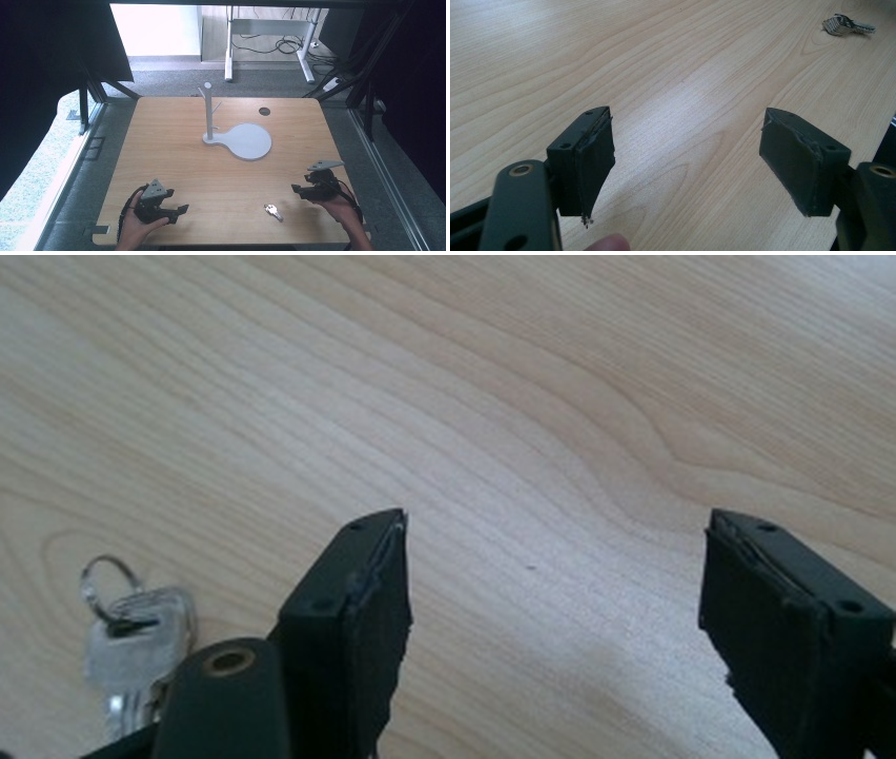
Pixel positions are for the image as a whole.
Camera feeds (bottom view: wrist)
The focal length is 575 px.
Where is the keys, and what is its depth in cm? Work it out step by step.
Pixel: (135, 638)
Edge pixels: (87, 649), (189, 645)
Apparent size = √((189 − 87)² + (649 − 645)²) = 102 px
Real size ≈ 2.5 cm
Depth = focal length × real size / apparent size = 575 × 2.5 / 102 = 14.1 cm
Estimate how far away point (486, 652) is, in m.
0.156
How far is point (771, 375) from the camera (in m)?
0.185
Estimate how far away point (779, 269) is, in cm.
20.0
